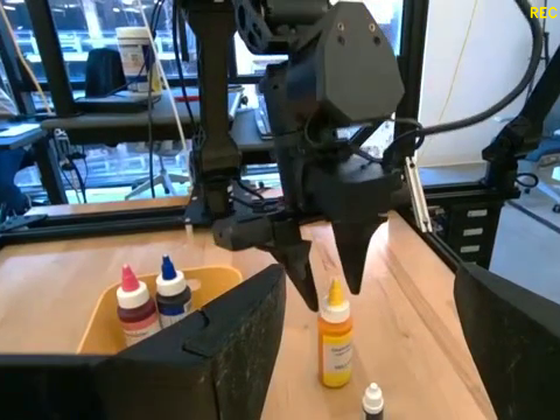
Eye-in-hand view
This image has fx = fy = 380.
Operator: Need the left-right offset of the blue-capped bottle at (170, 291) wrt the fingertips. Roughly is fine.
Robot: It's 7 inches to the left.
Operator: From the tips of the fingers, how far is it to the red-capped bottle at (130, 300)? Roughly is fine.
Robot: 12 inches away.
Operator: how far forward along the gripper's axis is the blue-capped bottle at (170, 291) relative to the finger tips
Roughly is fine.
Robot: Something like 9 inches.
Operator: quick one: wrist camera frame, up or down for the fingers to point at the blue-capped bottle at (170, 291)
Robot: Needs to go down.
